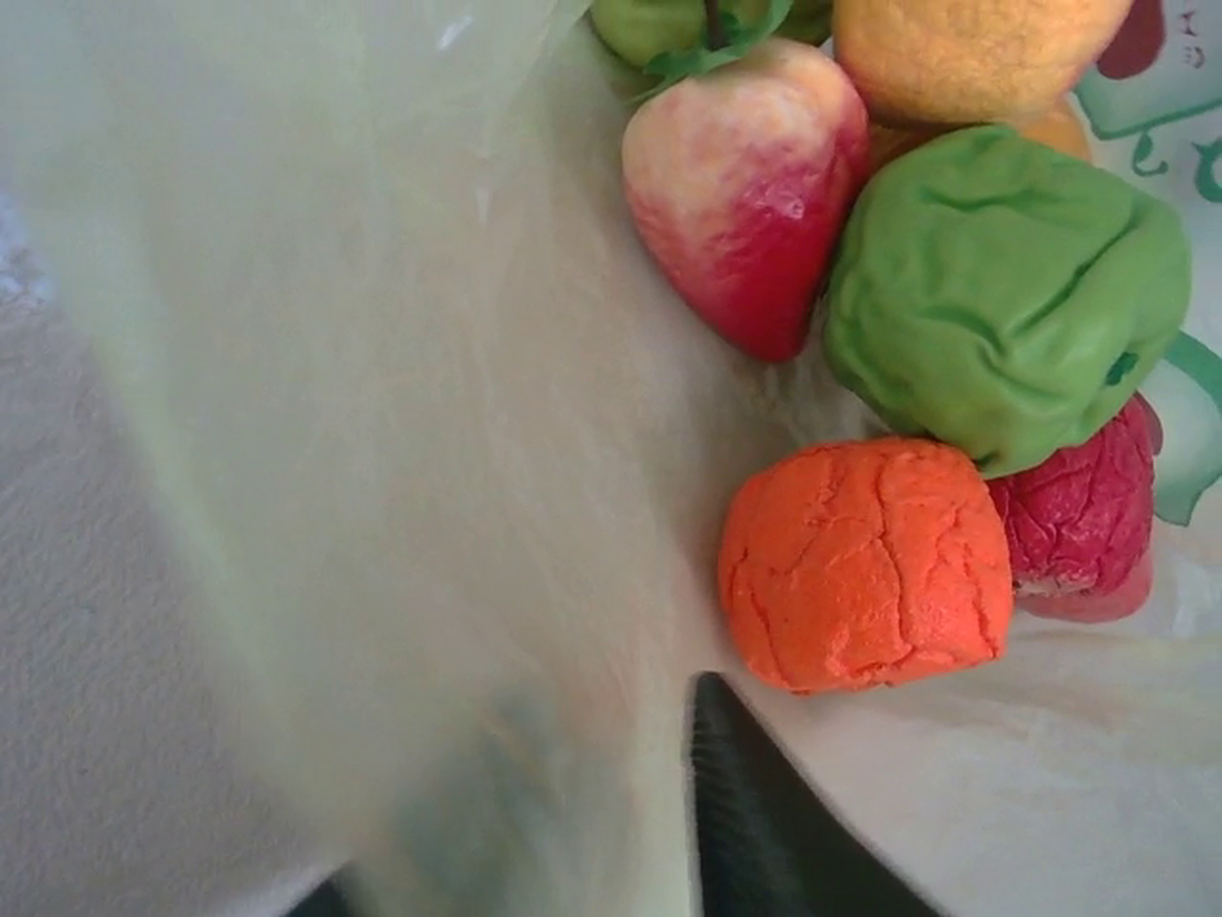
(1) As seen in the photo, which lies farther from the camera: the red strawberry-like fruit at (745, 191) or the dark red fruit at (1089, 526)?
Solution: The dark red fruit.
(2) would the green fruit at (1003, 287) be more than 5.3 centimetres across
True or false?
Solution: True.
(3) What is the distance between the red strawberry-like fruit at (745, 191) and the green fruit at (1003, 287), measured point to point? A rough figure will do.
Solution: About 5 centimetres.
